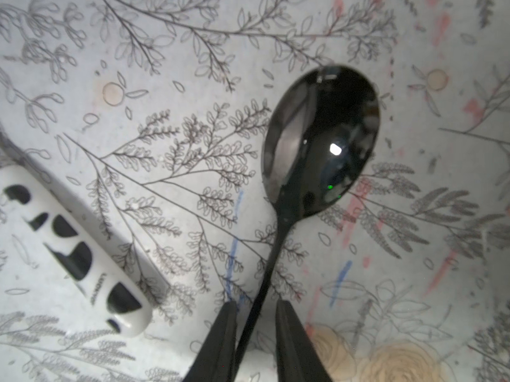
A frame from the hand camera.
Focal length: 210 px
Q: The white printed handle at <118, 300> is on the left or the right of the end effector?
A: left
